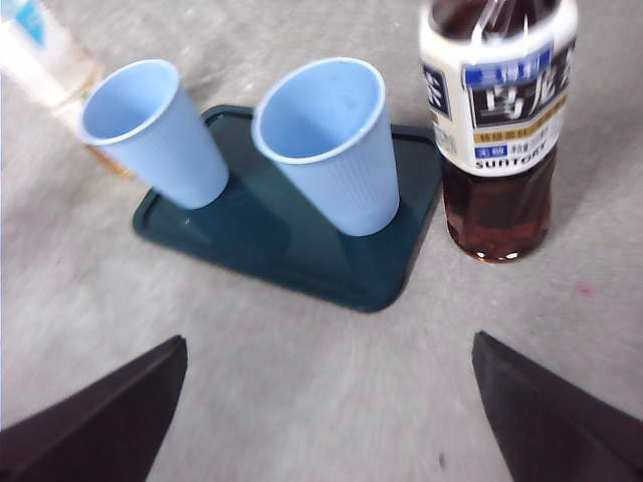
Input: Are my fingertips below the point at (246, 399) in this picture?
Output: No.
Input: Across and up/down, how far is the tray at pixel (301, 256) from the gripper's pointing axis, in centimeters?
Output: Left 2.2 cm, down 6.8 cm.
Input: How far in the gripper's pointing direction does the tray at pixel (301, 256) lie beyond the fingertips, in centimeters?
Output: 22.1 cm.
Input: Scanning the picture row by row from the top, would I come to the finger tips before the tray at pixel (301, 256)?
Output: No.
